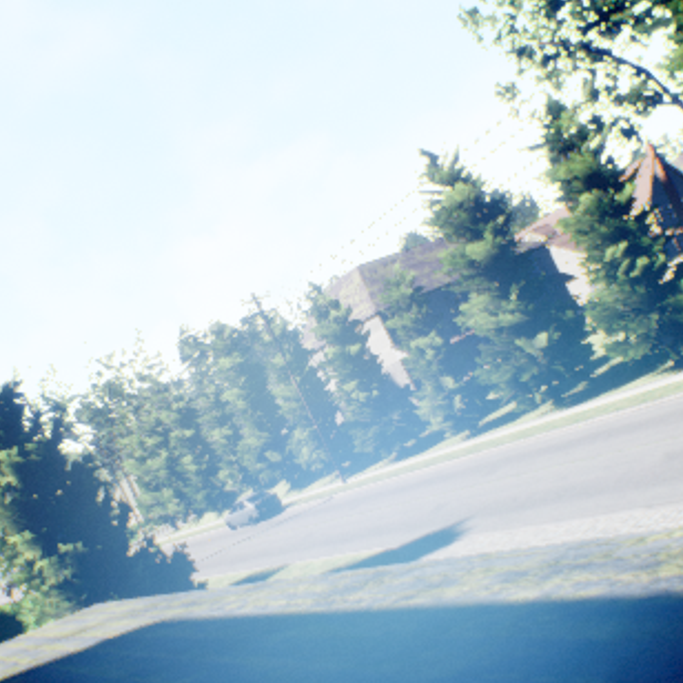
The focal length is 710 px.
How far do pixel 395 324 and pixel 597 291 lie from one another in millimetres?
9986

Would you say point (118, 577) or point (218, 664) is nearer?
point (218, 664)

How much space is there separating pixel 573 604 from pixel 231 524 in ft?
138

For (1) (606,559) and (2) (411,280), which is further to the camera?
(2) (411,280)

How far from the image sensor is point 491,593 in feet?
12.1

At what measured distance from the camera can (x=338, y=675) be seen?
9.53 ft

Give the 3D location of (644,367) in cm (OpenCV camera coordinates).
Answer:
(1249, 111, 3008)

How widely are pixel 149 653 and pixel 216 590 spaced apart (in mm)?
3471

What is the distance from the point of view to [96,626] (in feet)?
27.5

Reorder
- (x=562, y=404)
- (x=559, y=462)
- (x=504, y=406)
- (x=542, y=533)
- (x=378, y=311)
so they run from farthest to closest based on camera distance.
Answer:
(x=378, y=311)
(x=504, y=406)
(x=562, y=404)
(x=559, y=462)
(x=542, y=533)

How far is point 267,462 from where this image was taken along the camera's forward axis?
47.9 metres

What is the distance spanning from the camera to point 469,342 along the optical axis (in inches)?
2001

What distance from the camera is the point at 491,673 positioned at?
237cm

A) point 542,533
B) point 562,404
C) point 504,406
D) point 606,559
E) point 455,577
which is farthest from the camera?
point 504,406

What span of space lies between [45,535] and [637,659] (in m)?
18.1

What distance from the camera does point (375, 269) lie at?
177ft

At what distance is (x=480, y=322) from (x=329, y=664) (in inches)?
1081

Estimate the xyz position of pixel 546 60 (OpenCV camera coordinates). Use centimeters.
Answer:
(1205, -1648, 4433)

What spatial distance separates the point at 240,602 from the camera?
6521 mm

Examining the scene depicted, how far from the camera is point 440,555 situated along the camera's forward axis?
657 inches

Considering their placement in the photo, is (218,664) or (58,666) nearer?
(218,664)

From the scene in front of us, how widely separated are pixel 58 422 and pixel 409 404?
2200 centimetres

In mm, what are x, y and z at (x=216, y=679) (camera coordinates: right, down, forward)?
(-644, 1735, 3483)
